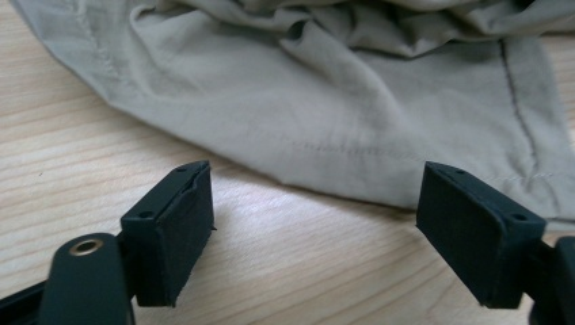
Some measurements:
Input: Give me the range from the camera to the crumpled beige cloth near (351,102). Use a full sentence.
Output: The crumpled beige cloth near (351,102) sits 13.2 centimetres from the camera.
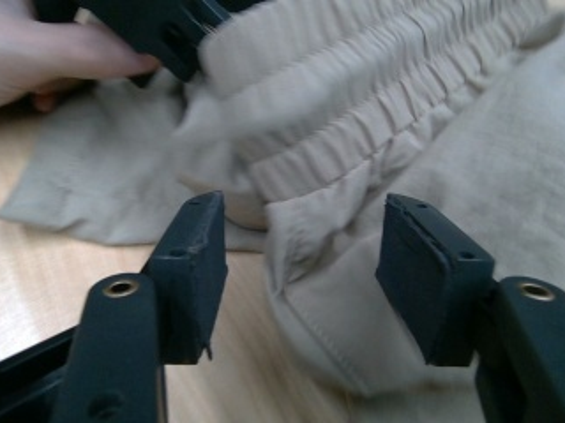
Input: Give me the range from the camera to the point at (11,127). Use a full sentence.
Output: The point at (11,127) sits 17.6 centimetres from the camera.
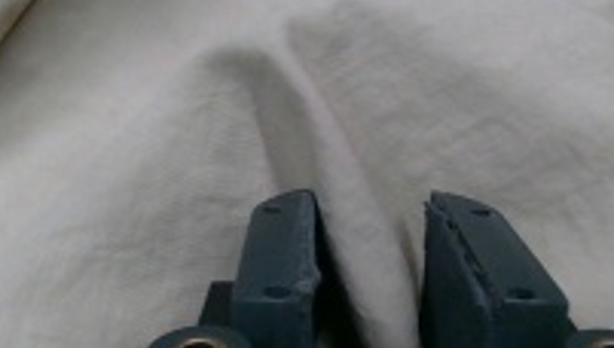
Input: Give me the range from the camera to the cloth near (462,47). Use a full sentence.
Output: The cloth near (462,47) sits 13.0 centimetres from the camera.
